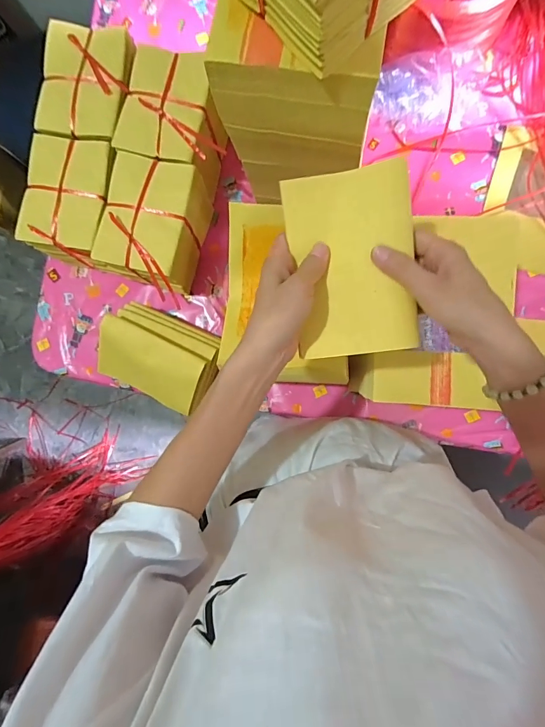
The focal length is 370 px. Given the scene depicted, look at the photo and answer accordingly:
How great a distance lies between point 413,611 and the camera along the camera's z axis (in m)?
0.19

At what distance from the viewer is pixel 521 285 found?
0.59 meters

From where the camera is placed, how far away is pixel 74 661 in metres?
0.23

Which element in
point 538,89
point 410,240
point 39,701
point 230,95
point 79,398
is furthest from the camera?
point 79,398

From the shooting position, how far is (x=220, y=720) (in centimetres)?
16.7

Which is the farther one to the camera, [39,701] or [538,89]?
[538,89]

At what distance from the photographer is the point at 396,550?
0.768 feet

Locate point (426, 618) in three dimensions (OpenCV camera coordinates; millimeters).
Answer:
(78, 129, 184)

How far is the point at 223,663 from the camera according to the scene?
189mm

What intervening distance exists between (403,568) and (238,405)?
167 mm

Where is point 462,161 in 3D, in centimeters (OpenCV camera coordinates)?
(32.0, -34.0, 61.5)

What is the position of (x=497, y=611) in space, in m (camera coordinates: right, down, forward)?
(0.112, 0.124, 0.182)

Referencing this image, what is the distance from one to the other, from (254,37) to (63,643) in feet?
1.65

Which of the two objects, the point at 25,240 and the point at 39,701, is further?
the point at 25,240

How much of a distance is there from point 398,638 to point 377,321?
242 millimetres

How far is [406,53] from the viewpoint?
0.57 metres

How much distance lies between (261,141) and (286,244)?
0.706ft

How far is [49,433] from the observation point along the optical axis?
4.634 ft

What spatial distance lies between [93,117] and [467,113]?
0.60 metres

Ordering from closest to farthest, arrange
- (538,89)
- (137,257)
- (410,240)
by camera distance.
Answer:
(410,240) < (137,257) < (538,89)

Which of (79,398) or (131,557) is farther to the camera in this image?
(79,398)

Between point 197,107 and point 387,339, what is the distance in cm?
44.0

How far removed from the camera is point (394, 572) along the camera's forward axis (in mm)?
217
